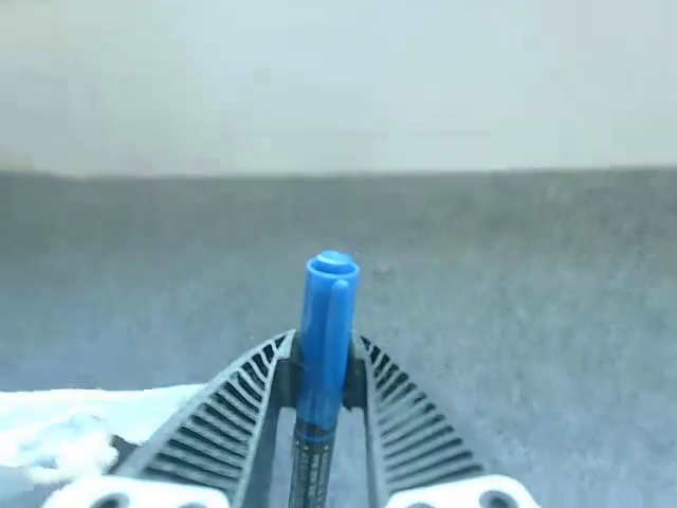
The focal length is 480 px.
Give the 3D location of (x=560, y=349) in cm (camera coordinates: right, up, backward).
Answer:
(13.7, -6.3, -31.6)

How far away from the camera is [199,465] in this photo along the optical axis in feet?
0.272

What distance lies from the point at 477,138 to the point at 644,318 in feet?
0.707

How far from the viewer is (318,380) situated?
119 mm

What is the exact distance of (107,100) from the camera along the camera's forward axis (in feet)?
1.764

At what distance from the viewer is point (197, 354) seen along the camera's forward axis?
0.367 metres

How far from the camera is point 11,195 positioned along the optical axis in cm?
59.3

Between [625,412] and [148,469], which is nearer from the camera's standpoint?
[148,469]

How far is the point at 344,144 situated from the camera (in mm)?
491

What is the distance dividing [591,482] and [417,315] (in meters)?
0.146

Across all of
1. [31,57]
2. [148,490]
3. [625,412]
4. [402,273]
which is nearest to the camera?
[148,490]

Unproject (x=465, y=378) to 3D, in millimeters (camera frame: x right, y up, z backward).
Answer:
(75, -81, -314)

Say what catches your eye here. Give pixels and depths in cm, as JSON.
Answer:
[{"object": "blue capped marker pen", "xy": [329, 291], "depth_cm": 11.3}]

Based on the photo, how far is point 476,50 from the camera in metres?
0.395

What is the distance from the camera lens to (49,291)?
449 millimetres

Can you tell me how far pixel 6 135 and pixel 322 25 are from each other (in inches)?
18.69

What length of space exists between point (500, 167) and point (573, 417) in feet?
0.803

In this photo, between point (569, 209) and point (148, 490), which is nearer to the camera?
point (148, 490)
